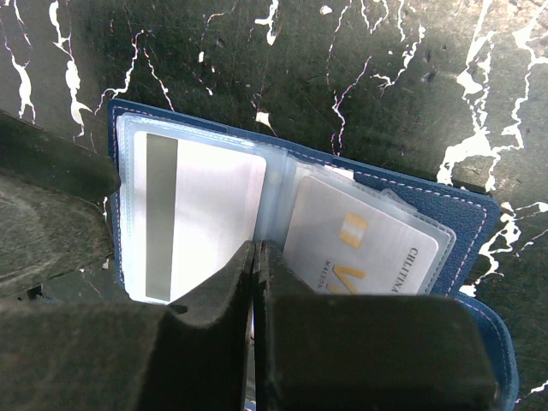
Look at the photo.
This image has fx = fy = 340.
In this image, the depth of the point at column 199, row 17 is roughly 0.126 m.
The scene depth at the point at column 502, row 139 is 0.107 m.
The distance between the lens and the point at column 398, row 45 is 0.107 m.
From the lens, the point at column 297, row 132 is about 0.129 m away.
Comparing the point at column 21, row 198 with the point at column 509, row 145, the object at greater depth is the point at column 509, row 145.
The estimated distance from the point at column 224, row 306 to the point at column 398, row 45 is 0.096 m.
In camera coordinates, the point at column 224, row 306 has a depth of 0.075 m.
